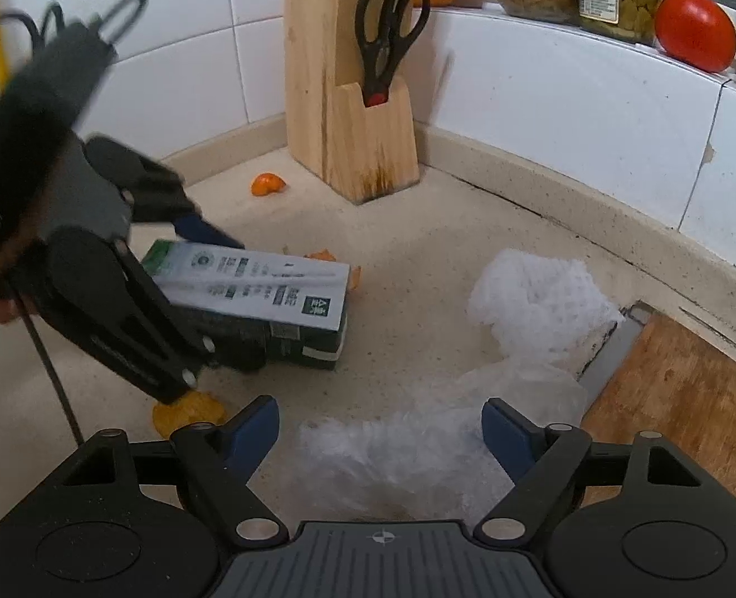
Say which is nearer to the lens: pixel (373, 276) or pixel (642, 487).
pixel (642, 487)

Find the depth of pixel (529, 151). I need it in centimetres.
33.8 cm

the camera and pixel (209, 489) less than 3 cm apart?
no

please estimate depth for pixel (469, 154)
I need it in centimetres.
37.6 cm

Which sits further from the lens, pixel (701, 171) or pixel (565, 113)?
pixel (565, 113)

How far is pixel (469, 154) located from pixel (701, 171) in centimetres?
21.7 cm

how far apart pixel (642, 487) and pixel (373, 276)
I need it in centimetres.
24.9 cm

